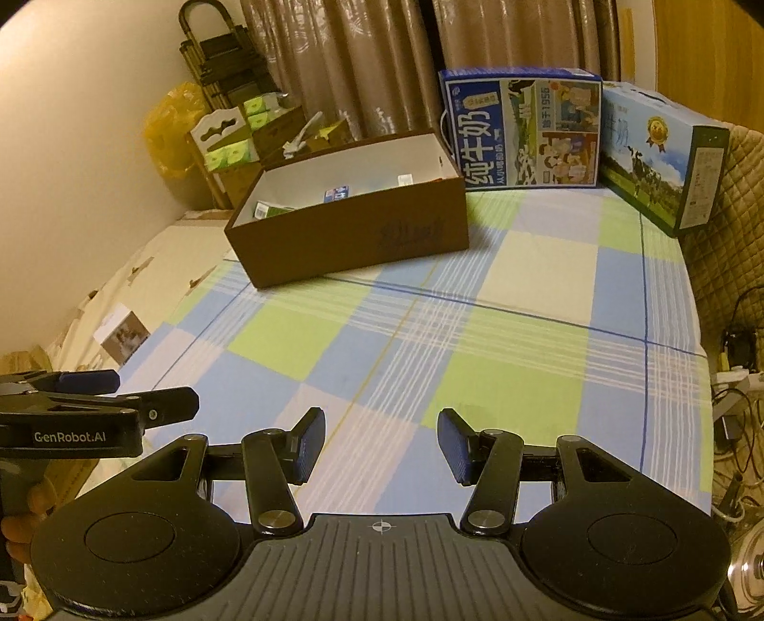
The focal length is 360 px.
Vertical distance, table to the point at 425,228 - 0.049 meters
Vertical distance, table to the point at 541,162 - 0.059 meters
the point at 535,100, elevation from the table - 0.180 meters
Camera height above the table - 0.309 meters
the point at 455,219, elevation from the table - 0.055 meters
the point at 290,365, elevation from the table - 0.000 meters
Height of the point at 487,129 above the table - 0.126 meters
